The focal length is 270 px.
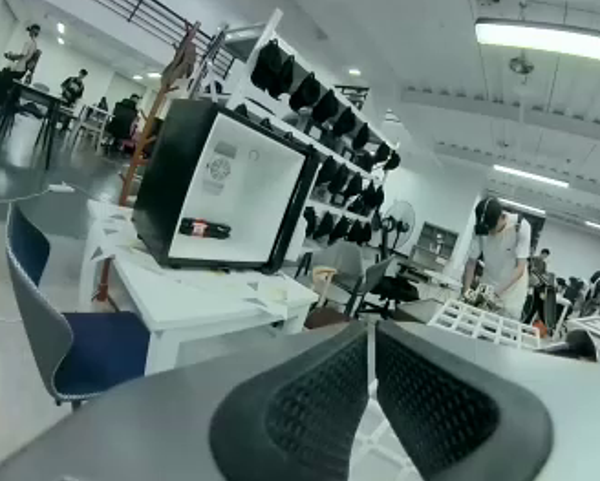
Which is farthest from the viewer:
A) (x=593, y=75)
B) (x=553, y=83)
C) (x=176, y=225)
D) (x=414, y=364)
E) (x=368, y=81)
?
(x=368, y=81)

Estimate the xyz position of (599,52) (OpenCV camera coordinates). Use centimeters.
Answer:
(164.5, -103.5, 73.8)

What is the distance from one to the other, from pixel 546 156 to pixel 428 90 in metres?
2.16

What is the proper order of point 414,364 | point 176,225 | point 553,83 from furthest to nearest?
point 553,83 > point 176,225 > point 414,364

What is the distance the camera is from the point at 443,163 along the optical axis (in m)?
4.27

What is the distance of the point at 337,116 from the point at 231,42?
0.89m

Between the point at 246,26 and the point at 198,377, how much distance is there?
6.207 ft

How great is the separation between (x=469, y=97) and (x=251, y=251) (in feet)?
10.53

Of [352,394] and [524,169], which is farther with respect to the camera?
[524,169]

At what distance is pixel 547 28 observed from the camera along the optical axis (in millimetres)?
857

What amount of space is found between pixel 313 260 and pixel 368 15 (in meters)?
2.32

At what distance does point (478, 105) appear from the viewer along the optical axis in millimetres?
2570

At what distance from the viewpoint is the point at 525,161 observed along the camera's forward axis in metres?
3.31

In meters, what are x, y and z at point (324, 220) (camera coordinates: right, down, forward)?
(0.193, -0.159, 2.215)

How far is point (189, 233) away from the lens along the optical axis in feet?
3.10

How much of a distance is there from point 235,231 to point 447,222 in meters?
4.22

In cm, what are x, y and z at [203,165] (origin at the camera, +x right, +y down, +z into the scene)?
(-33.5, -24.7, 93.6)

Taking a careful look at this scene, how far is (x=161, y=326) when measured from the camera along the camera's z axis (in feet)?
1.87

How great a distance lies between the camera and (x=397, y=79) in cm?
299.1

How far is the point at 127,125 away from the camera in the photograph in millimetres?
3657

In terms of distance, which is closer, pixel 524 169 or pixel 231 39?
pixel 231 39

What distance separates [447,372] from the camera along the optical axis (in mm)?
71

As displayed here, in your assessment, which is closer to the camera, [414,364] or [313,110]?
[414,364]
